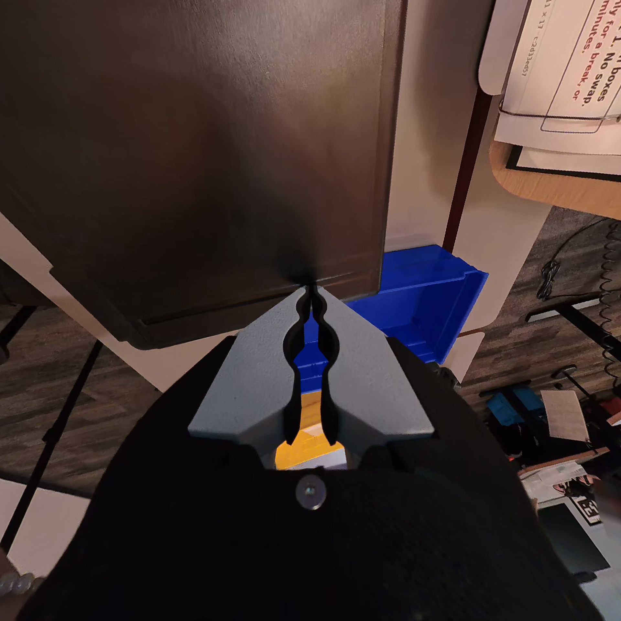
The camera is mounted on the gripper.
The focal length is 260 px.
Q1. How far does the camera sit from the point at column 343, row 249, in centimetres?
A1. 14.3

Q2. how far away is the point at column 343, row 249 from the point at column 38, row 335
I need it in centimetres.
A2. 173.5

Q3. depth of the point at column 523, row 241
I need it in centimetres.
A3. 45.7

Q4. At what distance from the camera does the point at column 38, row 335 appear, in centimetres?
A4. 125.1

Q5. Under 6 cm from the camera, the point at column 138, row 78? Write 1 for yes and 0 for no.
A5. 0

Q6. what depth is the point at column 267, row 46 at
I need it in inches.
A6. 3.3

